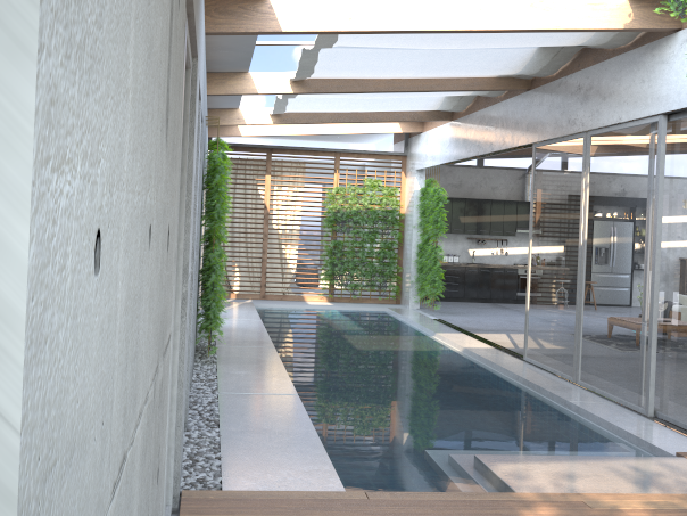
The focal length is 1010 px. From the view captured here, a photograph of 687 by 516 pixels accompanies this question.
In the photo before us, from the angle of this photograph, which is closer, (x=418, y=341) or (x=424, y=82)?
(x=424, y=82)

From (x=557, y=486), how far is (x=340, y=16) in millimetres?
4161

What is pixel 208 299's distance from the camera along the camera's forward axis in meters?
11.2

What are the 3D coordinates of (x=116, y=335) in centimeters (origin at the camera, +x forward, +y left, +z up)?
(123, 28, -9)

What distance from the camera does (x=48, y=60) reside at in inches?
25.2

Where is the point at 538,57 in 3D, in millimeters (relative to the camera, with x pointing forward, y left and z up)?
(11339, -2210, 2267)

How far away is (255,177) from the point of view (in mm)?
21008

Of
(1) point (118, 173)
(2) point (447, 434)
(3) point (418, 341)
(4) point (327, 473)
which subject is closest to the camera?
(1) point (118, 173)

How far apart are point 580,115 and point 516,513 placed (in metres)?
6.26

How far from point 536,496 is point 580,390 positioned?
459cm

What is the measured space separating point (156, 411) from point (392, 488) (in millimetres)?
4342

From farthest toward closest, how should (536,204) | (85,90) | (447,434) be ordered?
(536,204) → (447,434) → (85,90)

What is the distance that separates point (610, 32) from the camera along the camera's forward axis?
9522 mm

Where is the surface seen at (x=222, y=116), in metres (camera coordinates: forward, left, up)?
(16.53, 1.99, 2.32)

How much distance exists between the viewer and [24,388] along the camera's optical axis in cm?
61

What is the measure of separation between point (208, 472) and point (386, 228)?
47.1 feet

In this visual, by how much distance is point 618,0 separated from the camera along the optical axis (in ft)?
28.3

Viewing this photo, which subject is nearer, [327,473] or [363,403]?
[327,473]

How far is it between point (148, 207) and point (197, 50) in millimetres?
3718

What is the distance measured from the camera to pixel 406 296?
66.7ft

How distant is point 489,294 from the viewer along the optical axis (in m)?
22.3

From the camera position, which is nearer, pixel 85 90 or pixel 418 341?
pixel 85 90

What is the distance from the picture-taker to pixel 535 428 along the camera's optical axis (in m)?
8.69
